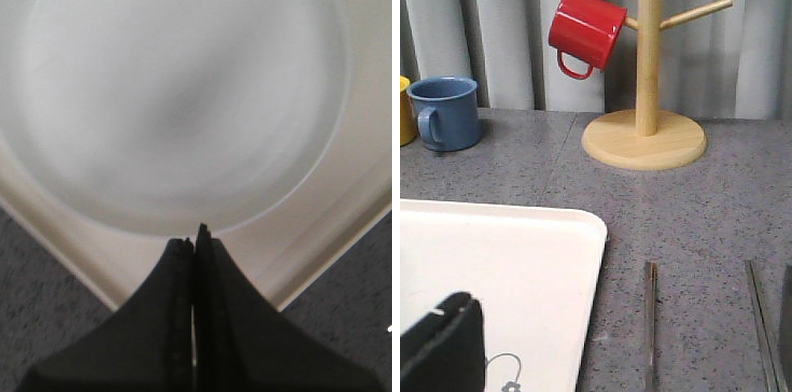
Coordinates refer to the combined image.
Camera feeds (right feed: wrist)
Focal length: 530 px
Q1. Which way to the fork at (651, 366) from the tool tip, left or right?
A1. right

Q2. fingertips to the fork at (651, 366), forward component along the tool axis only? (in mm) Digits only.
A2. 184

